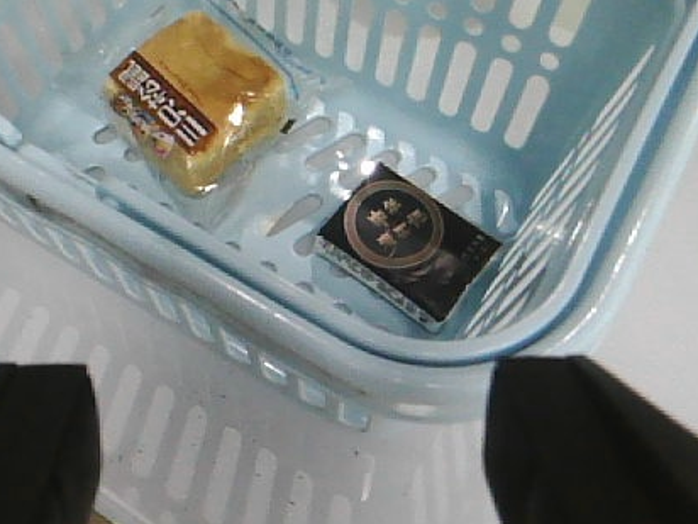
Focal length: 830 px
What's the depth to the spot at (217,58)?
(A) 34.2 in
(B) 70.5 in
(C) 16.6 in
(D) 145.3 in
(C) 16.6 in
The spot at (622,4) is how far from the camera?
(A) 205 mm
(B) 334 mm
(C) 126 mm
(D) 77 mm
(B) 334 mm
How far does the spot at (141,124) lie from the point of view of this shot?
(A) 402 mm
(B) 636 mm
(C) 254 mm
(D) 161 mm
(A) 402 mm
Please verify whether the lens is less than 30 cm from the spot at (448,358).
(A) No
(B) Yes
(B) Yes
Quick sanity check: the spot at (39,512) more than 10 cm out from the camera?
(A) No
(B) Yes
(A) No
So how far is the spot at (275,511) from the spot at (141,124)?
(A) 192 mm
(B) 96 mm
(A) 192 mm
